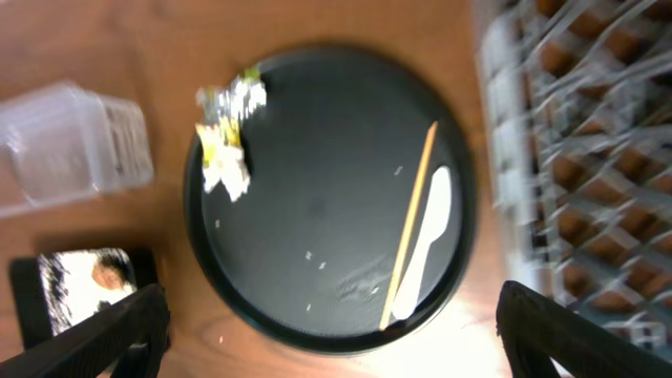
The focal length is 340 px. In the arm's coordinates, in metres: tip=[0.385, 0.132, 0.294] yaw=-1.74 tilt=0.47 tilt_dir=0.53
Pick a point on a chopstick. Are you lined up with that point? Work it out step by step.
Chopstick: pixel (418, 185)
Spot straight below the gripper: (416, 200)
Error right in the image ~ 0.002 m
Error up in the image ~ 0.017 m
Image right, in the arm's axes = (cos(yaw), sin(yaw)) = (cos(-1.74), sin(-1.74)) = (-0.168, -0.986)
Image up, in the arm's axes = (-sin(yaw), cos(yaw)) = (0.986, -0.168)
Move = error right * image right + error up * image up = 0.002 * (-0.168, -0.986) + 0.017 * (0.986, -0.168) = (0.016, -0.005) m
New position = tip + move = (0.385, 0.132) + (0.016, -0.005) = (0.401, 0.127) m
Distance to move = sqrt(0.016**2 + (-0.005)**2) = 0.017 m
Lined up (within 0.02 m)? 0.017 < 0.02, so yes
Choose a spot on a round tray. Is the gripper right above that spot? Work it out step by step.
Round tray: pixel (295, 246)
Spot straight below the gripper: (416, 200)
Error right in the image ~ -0.146 m
Error up in the image ~ -0.065 m
Image right, in the arm's axes = (cos(yaw), sin(yaw)) = (cos(-1.74), sin(-1.74)) = (-0.168, -0.986)
Image up, in the arm's axes = (-sin(yaw), cos(yaw)) = (0.986, -0.168)
Move = error right * image right + error up * image up = -0.146 * (-0.168, -0.986) + (-0.065) * (0.986, -0.168) = (-0.040, 0.155) m
New position = tip + move = (0.385, 0.132) + (-0.040, 0.155) = (0.345, 0.287) m
Distance to move = sqrt((-0.040)**2 + 0.155**2) = 0.160 m
Lined up (within 0.02 m)? 0.160 >= 0.02, so no
